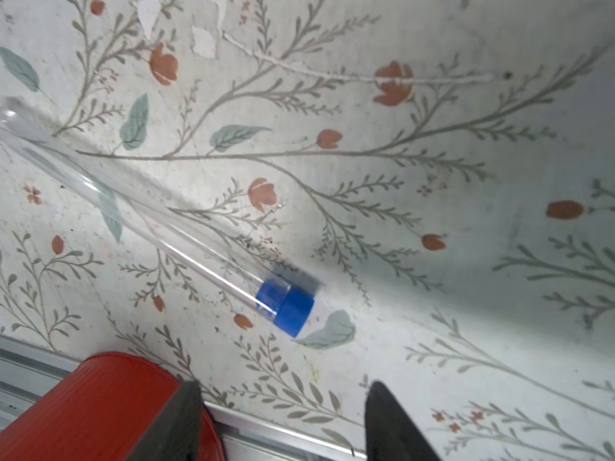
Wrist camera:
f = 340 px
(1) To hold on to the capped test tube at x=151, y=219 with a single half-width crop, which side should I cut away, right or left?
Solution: right
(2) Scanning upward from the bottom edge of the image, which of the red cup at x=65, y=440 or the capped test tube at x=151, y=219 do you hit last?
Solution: the capped test tube
